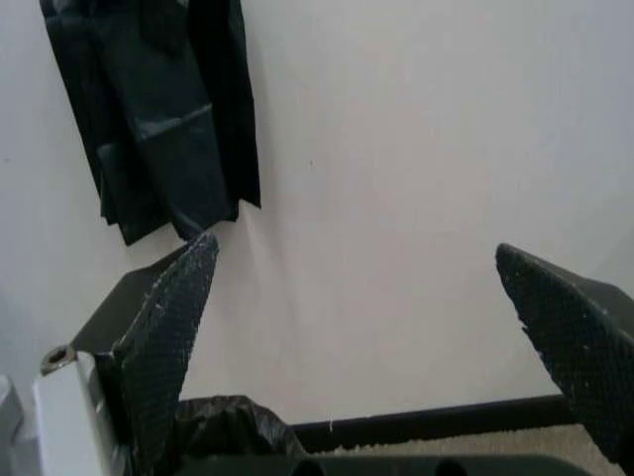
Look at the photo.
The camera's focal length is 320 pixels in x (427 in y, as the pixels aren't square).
- In this picture, how far from the camera is the spot at (497, 30), in mm? Answer in JSON.
- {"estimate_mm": 466}
- What's the camera's distance to the spot at (448, 416), in mm? Answer in JSON.
- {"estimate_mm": 626}
- How far does the spot at (497, 30) sit from the spot at (19, 275), in mm? Answer in JSON.
- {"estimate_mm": 852}
- I'd like the distance from the camera to the spot at (621, 69). Report lengths in mm. Answer in JSON.
- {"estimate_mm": 475}
